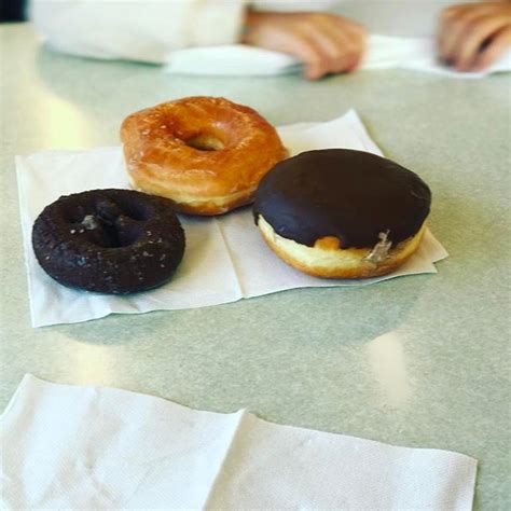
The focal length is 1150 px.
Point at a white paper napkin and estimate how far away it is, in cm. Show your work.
Position in the image: (207, 240)
Opposite edges: (26, 244), (430, 234)
Span in pixels = sqrt((430 - 26)^2 + (244 - 234)^2) = 404 px
Physical span ≈ 22.0 cm
Depth = focal length * physical span / span in pixels = 1150 * 22.0 / 404 = 62.6 cm
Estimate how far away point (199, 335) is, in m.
0.58
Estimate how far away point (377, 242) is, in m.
0.59
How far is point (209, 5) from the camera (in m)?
0.80
